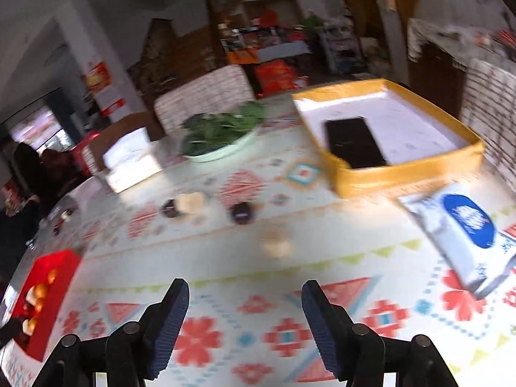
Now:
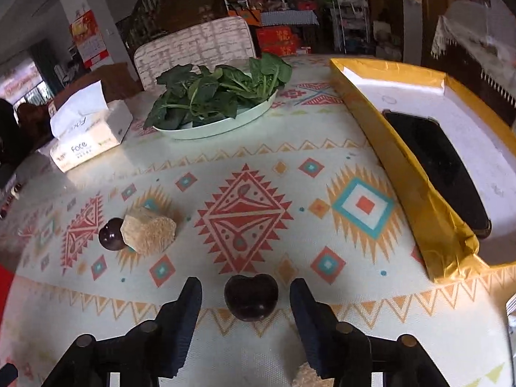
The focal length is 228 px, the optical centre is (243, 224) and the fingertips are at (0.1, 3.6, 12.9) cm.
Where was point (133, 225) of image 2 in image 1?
[183, 197]
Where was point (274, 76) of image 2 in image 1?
[254, 115]
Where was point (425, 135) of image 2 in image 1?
[350, 128]
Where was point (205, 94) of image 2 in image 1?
[214, 132]
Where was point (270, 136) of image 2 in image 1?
[256, 152]
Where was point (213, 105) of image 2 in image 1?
[219, 138]
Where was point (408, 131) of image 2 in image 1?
[337, 129]
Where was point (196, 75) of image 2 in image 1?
[206, 120]
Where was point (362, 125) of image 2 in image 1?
[309, 134]
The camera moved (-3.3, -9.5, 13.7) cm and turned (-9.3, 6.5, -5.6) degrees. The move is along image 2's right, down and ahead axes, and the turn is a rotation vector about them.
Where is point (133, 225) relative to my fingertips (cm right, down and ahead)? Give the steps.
Match in image 1: (183, 197)
Lens distortion: small
Corrected for the turn = (183, 197) rotated by (9.3, -6.5, 5.6) degrees = (157, 149)
Disparity in y = 149 − 225 = -76 px
Pixels from centre = 149 − 224 = -75 px
Depth = (focal length × move down − pixels from centre × move ahead) / disparity = (228 × (-9.5) − (-75) × 13.7) / (-76) = (-2166 − (-1027.5)) / (-76) = -1138.5 / (-76) = 15.0 cm
Right of the camera ≈ -7.9 cm
Down from the camera ≈ 0.1 cm
From the fingertips = (right, down, depth) − fingertips = (-7.9, 0.1, 15.0) − (0.1, 3.6, 12.9) = (-8.0, -3.5, 2.1) cm
Is that point where the fingertips would close? no
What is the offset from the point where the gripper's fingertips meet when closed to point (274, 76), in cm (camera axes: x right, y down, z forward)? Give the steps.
Match in image 1: (254, 115)
Lens distortion: significant, but it mostly cancels in the depth
Corrected for the turn = (254, 115) rotated by (9.3, -6.5, 5.6) degrees = (241, 66)
Disparity in x = 241 − 274 = -33 px
Pixels from centre = 241 − 243 = -2 px
Depth = (focal length × move right − pixels from centre × move ahead) / disparity = (228 × (-3.3) − (-2) × 13.7) / (-33) = (-752.4 − (-27.4)) / (-33) = -725 / (-33) = 22.0 cm
Right of the camera ≈ 3.5 cm
Down from the camera ≈ -16.9 cm
From the fingertips = (right, down, depth) − fingertips = (3.5, -16.9, 22.0) − (0.1, 3.6, 12.9) = (3.4, -20.5, 9.1) cm
Is that point where the fingertips would close? no
